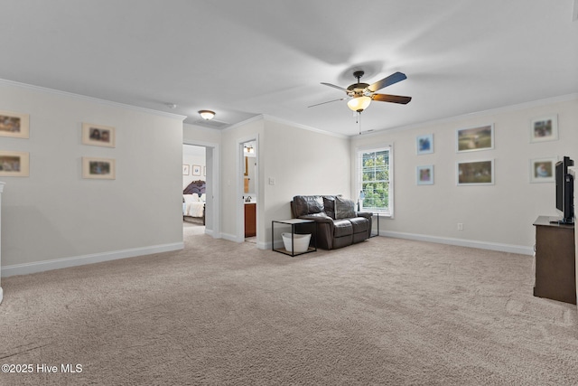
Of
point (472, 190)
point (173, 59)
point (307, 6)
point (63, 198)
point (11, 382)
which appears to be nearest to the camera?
point (11, 382)

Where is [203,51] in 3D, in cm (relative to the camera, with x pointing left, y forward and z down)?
(86, 274, -143)

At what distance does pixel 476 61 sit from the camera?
9.80 ft

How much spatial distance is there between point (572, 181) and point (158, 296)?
4.19 metres

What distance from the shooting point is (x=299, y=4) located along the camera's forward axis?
2.07 m

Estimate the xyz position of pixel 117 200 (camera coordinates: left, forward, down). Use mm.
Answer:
(2694, 4262, 114)

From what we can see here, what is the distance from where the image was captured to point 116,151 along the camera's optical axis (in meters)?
4.25

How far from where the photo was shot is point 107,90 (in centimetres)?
373

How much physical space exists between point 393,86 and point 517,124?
2512 mm

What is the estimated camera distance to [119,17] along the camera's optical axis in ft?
7.22

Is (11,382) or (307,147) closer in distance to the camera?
(11,382)

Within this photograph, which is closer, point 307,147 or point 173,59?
point 173,59

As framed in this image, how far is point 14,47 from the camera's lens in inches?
103

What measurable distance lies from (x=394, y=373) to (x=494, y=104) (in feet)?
15.5

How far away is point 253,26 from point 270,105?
2104 millimetres

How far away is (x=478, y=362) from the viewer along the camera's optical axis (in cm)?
165

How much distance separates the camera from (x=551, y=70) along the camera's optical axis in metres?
3.19

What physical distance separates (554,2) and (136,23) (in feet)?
10.8

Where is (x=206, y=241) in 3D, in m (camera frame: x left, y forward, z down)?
(1.73, 5.66, 1.02)

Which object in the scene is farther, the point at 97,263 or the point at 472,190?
the point at 472,190

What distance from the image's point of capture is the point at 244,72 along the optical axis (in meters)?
3.23

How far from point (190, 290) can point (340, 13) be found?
117 inches

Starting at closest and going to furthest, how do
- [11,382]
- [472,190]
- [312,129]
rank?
[11,382] → [472,190] → [312,129]
